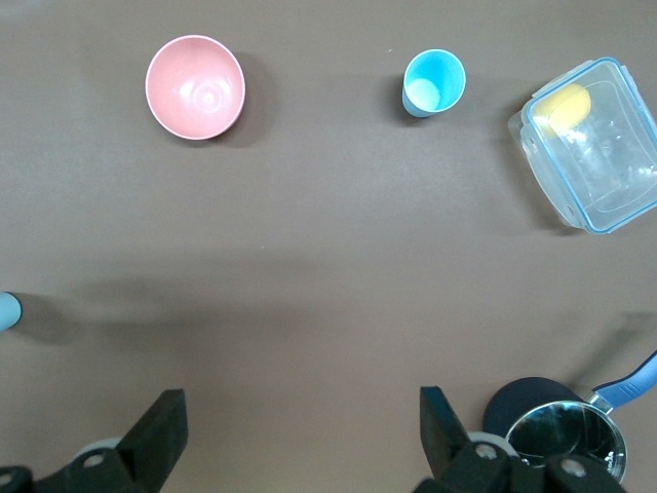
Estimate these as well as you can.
Along the camera's viewing axis, the point at column 214, row 420 is 25 in out.
Along the camera's viewing axis, the point at column 512, row 17 is 22 in out.
Along the camera's viewing axis, the point at column 626, row 183 is 21 in out.
Along the camera's viewing axis, the point at column 151, row 113 is 23 in out.
Along the camera's viewing axis, the point at column 515, row 264 is 24 in out.
Along the camera's viewing axis, the point at column 161, row 53 is 21 in out.
